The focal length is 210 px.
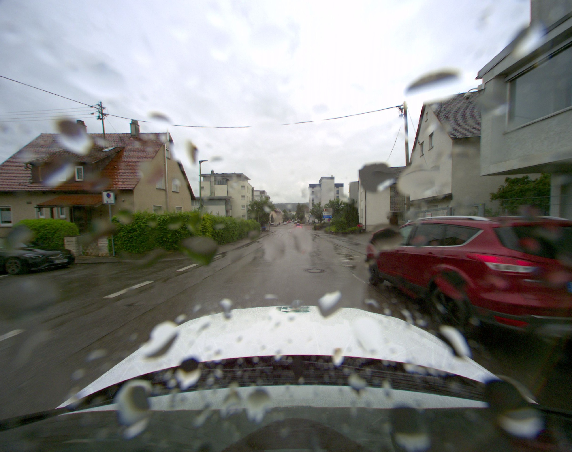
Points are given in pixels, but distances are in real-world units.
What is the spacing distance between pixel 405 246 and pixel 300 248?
36.1ft

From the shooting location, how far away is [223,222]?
1879 centimetres

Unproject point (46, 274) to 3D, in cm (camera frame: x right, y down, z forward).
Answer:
(-911, 186, 801)

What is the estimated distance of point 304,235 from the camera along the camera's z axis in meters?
34.5

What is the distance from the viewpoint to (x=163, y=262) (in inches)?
474

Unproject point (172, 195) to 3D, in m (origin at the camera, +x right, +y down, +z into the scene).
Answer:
(-10.50, -2.60, 19.16)

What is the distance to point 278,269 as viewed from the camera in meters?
7.56

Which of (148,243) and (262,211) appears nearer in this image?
(148,243)

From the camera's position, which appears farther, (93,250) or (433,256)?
(93,250)

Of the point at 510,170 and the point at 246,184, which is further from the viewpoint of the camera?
the point at 246,184

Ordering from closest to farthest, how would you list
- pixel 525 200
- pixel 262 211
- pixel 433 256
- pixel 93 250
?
1. pixel 433 256
2. pixel 525 200
3. pixel 93 250
4. pixel 262 211

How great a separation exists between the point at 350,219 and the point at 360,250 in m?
20.4

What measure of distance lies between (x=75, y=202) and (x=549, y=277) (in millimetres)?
19030

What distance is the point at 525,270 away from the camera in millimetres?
2347

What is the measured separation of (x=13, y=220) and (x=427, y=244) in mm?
23239

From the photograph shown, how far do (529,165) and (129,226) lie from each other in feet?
55.9

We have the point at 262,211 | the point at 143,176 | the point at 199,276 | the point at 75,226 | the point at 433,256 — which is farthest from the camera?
the point at 262,211

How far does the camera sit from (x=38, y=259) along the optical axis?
8297 mm

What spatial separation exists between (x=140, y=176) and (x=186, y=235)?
5799 millimetres

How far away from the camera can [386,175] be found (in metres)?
31.9

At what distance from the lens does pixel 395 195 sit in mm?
30127

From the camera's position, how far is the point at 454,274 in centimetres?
284

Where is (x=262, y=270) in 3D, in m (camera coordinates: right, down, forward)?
(-0.96, 1.59, 7.51)
